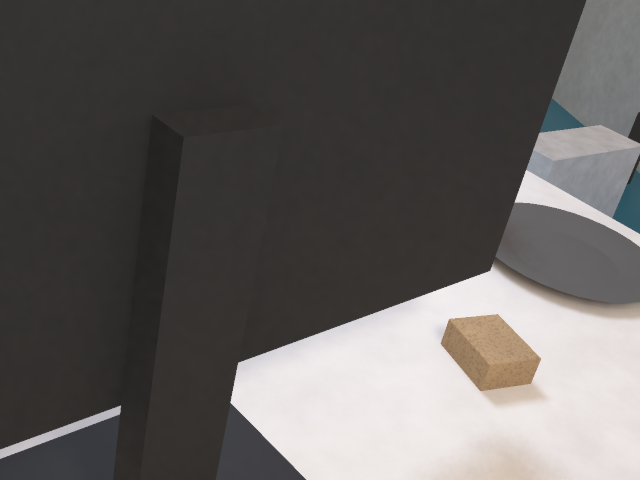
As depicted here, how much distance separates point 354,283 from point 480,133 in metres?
0.13

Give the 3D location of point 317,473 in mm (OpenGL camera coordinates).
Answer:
(-2, -166, -572)

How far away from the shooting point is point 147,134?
35.7 cm

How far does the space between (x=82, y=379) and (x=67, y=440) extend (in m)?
0.16

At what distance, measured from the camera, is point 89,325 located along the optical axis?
389mm

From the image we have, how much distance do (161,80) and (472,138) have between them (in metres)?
0.26

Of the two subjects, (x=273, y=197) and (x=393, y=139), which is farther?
(x=393, y=139)

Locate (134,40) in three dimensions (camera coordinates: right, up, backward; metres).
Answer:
(-0.076, 0.082, -0.329)

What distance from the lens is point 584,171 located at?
2658 millimetres

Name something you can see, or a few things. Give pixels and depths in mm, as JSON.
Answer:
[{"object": "plate", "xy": [571, 254], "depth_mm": 961}]

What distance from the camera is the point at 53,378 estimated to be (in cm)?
39.0

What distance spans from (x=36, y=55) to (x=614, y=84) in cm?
439.2

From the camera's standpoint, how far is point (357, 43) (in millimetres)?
418

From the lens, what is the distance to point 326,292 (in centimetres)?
51.0

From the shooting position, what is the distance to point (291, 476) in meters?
0.55

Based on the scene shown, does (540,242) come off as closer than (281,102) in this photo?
No

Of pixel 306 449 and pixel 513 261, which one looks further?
pixel 513 261

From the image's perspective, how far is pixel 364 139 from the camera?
0.46 metres
